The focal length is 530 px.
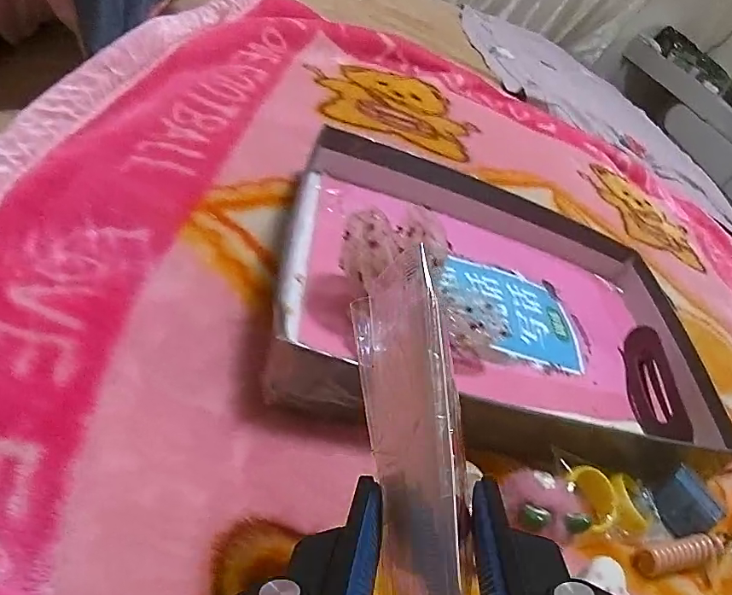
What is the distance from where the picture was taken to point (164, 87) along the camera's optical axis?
407mm

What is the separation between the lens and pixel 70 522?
153mm

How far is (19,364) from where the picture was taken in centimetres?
19.0

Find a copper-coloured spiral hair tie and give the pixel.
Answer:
(681, 554)

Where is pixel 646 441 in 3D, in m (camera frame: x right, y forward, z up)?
(0.148, 0.242, -0.074)

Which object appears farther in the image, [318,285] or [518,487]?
[318,285]

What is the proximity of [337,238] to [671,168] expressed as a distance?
0.895 m

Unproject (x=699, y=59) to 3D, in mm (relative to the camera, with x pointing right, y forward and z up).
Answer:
(1851, 2383, 1468)

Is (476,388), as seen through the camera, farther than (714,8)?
No

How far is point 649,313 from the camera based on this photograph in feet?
1.317

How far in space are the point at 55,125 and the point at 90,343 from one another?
20.4 cm

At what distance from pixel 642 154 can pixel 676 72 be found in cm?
190.5

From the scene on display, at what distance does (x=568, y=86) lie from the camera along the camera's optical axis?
1157mm

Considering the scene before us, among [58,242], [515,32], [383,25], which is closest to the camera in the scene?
[58,242]

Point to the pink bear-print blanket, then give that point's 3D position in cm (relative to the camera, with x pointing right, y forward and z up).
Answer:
[83, 381], at (-12.0, 19.6, -3.1)

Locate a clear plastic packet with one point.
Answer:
(415, 422)

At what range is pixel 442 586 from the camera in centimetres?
9.8

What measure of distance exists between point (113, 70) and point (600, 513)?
0.466 meters

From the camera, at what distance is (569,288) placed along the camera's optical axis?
40.6 cm

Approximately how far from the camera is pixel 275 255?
11.95 inches
